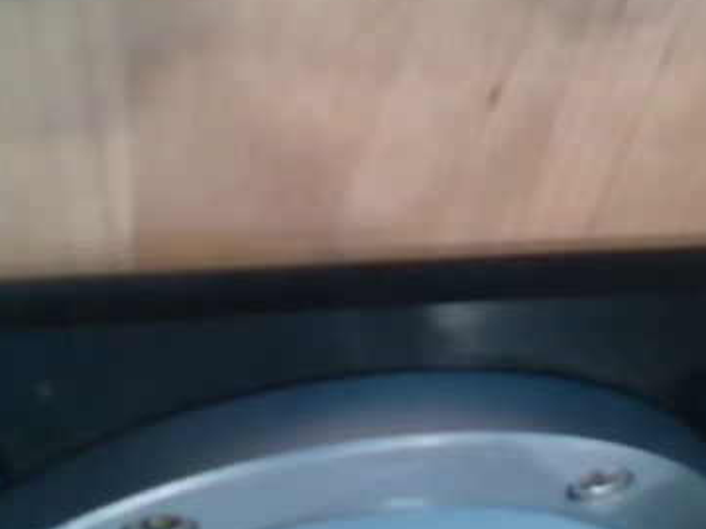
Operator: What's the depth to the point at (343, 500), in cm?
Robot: 14.2 cm
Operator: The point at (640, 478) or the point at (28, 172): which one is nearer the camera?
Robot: the point at (28, 172)
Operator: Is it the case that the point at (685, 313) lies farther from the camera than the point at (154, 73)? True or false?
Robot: true
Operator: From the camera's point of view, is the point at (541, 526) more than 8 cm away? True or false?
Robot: true
